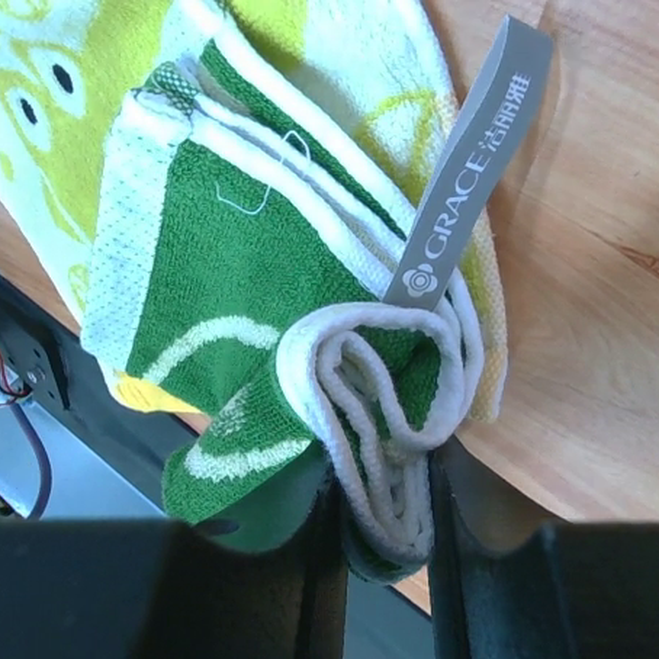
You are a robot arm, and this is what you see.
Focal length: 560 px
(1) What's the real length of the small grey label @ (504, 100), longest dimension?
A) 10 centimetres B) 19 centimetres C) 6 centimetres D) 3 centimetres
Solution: C)
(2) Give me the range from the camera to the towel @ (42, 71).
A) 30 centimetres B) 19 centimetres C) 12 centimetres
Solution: B)
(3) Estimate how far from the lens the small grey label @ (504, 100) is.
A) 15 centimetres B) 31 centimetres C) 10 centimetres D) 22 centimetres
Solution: C)
